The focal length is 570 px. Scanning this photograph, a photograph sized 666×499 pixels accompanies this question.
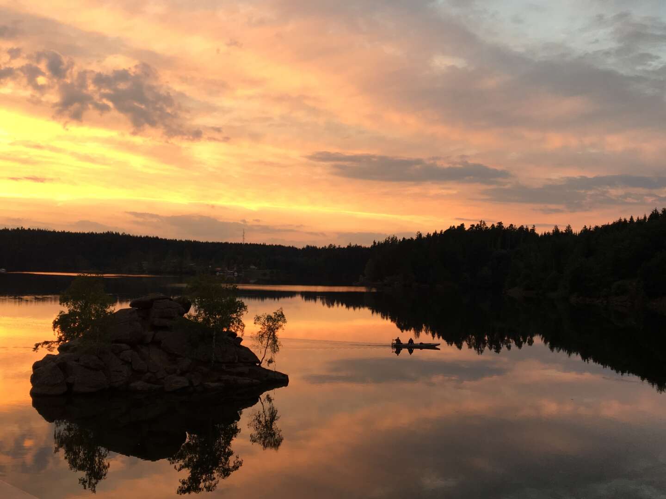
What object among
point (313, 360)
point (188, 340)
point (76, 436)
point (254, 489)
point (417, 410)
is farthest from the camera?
point (313, 360)

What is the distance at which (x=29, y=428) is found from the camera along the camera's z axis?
40188 mm

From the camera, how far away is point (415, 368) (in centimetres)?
6397

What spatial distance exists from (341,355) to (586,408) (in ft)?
97.8

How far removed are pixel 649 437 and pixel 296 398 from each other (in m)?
27.0

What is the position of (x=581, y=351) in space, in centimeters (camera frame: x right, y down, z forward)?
(3342, 1380, 7694)

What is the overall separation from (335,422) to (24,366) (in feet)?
117

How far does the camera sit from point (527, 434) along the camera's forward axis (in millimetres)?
40406

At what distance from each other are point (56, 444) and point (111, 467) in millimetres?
5970

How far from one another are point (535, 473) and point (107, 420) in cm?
2983

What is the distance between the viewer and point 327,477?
32.4 m

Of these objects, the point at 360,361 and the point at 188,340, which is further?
the point at 360,361

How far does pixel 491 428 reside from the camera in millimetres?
41781

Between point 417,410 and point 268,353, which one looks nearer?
point 417,410

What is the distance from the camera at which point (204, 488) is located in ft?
103

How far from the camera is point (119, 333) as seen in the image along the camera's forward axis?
52.3 meters

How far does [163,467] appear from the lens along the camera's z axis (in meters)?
34.3

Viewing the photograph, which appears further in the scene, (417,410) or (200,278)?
(200,278)

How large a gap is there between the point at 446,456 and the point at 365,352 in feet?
123

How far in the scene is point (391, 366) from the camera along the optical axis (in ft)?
212

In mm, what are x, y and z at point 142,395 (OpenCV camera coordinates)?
(-16159, 12428, 48500)

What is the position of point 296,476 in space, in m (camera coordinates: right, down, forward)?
(-2.08, 13.03, 32.75)

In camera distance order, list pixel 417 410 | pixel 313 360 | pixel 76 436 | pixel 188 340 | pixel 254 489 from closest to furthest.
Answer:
1. pixel 254 489
2. pixel 76 436
3. pixel 417 410
4. pixel 188 340
5. pixel 313 360
